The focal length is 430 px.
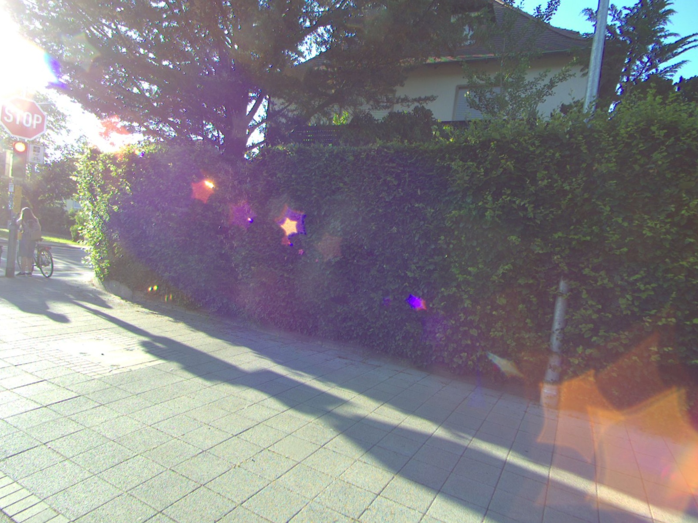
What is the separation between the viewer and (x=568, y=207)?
15.7 ft

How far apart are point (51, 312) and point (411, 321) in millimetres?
5686

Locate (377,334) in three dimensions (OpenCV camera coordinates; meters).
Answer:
(0.39, 0.97, 5.92)

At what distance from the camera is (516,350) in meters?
4.97

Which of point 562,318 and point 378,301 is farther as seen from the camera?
point 378,301

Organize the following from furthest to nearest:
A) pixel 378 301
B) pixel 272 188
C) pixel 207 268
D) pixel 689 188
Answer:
1. pixel 207 268
2. pixel 272 188
3. pixel 378 301
4. pixel 689 188

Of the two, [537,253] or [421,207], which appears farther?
[421,207]

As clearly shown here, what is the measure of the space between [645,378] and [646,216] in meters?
1.64

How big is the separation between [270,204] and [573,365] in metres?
4.50

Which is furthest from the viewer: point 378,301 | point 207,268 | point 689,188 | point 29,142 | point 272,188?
point 29,142

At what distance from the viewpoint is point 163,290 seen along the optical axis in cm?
799

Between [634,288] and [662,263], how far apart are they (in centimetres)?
34

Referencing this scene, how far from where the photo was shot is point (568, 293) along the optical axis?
4.81m

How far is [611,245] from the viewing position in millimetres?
4566

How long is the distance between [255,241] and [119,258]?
366 centimetres

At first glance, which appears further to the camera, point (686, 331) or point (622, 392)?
point (622, 392)

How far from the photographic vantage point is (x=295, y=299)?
21.0ft

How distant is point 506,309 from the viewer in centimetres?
517

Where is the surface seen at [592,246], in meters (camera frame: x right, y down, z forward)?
(2.61, -0.15, 4.74)

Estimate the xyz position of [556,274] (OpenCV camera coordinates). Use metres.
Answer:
(2.26, 0.14, 4.81)

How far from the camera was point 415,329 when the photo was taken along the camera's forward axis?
5647 mm

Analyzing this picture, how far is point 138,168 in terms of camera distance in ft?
25.6

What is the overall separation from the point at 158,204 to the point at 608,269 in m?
6.92
